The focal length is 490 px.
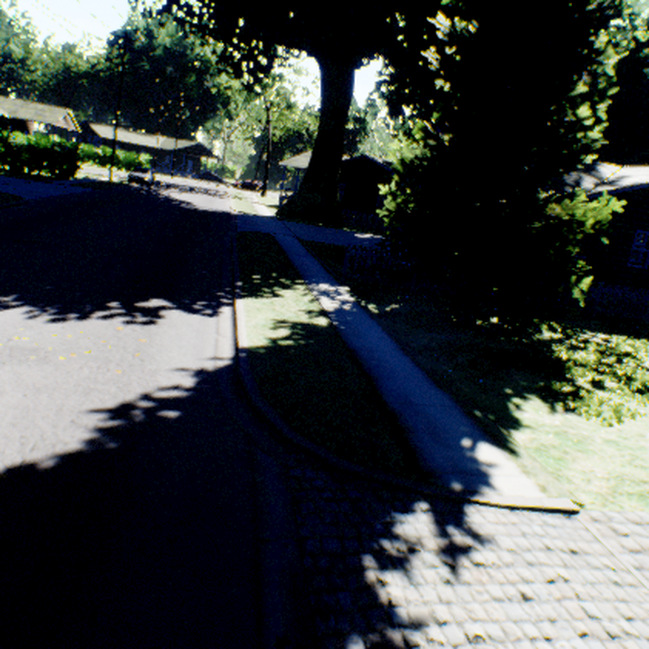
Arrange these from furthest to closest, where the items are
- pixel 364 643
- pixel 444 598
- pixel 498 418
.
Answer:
pixel 498 418 → pixel 444 598 → pixel 364 643

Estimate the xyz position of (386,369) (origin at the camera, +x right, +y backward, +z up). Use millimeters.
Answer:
(1084, -8774, -723)

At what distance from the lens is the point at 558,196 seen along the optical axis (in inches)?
522

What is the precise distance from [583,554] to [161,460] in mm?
4231

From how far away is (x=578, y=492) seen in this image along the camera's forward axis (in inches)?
242

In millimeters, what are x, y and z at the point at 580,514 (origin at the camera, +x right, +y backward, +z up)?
(2823, -5690, -2040)

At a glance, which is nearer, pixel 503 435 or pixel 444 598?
pixel 444 598

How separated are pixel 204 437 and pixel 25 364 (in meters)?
2.91

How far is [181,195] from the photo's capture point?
1695 inches

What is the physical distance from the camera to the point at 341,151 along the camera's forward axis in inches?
1528

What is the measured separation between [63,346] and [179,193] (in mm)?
40262

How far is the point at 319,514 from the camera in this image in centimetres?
490

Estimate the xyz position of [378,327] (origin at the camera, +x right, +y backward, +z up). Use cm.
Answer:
(124, -1132, 0)

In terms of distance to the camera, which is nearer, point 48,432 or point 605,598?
point 605,598

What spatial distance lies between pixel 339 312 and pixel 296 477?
6968mm

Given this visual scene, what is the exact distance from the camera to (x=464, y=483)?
569 cm

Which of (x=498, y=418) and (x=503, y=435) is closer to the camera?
(x=503, y=435)

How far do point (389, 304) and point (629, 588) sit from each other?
33.5 feet

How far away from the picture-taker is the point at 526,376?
10087 mm

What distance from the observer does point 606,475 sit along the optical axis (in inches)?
262

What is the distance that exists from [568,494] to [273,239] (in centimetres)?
1908

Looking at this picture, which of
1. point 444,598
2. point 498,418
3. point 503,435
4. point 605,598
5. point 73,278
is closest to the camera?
point 444,598

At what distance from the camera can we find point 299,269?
55.3ft
